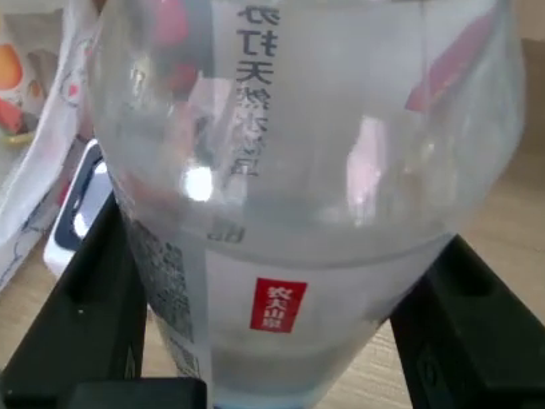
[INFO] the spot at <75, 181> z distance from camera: 0.337 m
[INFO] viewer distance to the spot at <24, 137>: 0.399 m
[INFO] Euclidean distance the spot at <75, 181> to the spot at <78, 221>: 0.036 m
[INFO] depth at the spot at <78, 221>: 0.323 m
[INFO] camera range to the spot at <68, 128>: 0.355 m
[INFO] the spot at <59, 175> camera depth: 0.352 m
